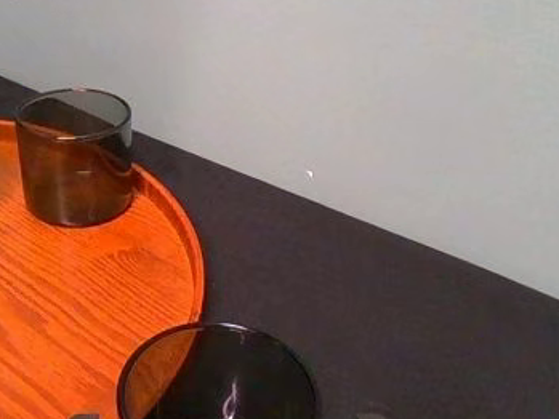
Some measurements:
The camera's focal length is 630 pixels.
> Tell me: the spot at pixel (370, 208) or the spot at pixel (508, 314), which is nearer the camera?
spot at pixel (508, 314)
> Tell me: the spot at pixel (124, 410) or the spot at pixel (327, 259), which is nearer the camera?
spot at pixel (124, 410)
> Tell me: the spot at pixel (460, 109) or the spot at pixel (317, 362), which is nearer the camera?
spot at pixel (317, 362)
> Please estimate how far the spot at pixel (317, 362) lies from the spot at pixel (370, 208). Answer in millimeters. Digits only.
138
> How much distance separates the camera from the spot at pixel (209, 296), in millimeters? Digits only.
323
